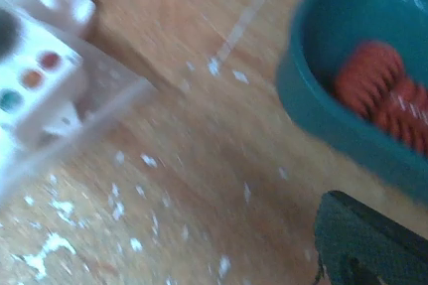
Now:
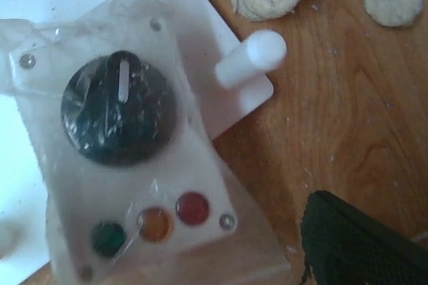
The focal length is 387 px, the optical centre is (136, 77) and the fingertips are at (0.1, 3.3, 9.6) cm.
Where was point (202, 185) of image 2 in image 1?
[46, 45]
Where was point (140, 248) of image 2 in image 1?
[31, 96]
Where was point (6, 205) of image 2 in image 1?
out of view
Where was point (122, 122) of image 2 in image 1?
out of view
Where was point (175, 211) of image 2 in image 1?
[38, 66]
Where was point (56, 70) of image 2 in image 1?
out of view
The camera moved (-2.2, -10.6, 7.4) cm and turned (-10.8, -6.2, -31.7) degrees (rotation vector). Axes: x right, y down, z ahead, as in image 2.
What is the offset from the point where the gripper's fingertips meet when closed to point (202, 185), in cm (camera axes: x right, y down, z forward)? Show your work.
Same point in image 1: (46, 45)
Lens distortion: small
Without the rotation = (46, 45) rotated by (10.8, 6.2, 31.7) degrees = (135, -59)
Disparity in y = -59 - 185 = -244 px
Pixels from centre = -59 - 77 = -136 px
Depth = (focal length · move down - pixels from centre · move ahead) / disparity = (387 · (-10.6) - (-136) · 7.4) / (-244) = (-4102.2 - (-1006.4)) / (-244) = -3095.8 / (-244) = 12.7 cm
Right of the camera = (x - centre x) · depth / focal length = (202 - 136) · 12.7 / 387 = 2.2 cm
Down from the camera = (y - centre y) · depth / focal length = (185 - 77) · 12.7 / 387 = 3.5 cm
From the fingertips = (right, down, depth) - fingertips = (2.2, 3.5, 12.7) - (0.1, 3.3, 9.6) = (2.1, 0.2, 3.1) cm
Between the fingers? no
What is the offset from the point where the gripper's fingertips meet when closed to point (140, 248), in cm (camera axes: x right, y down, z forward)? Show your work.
Same point in image 1: (31, 96)
Lens distortion: small
Without the rotation = (31, 96) rotated by (10.8, 6.2, 31.7) degrees = (97, -20)
Disparity in y = -20 - 248 = -268 px
Pixels from centre = -20 - 77 = -97 px
Depth = (focal length · move down - pixels from centre · move ahead) / disparity = (387 · (-10.6) - (-97) · 7.4) / (-268) = (-4102.2 - (-717.8)) / (-268) = -3384.4 / (-268) = 12.6 cm
Right of the camera = (x - centre x) · depth / focal length = (140 - 136) · 12.6 / 387 = 0.1 cm
Down from the camera = (y - centre y) · depth / focal length = (248 - 77) · 12.6 / 387 = 5.6 cm
From the fingertips = (right, down, depth) - fingertips = (0.1, 5.6, 12.6) - (0.1, 3.3, 9.6) = (0.0, 2.3, 3.0) cm
Between the fingers? no
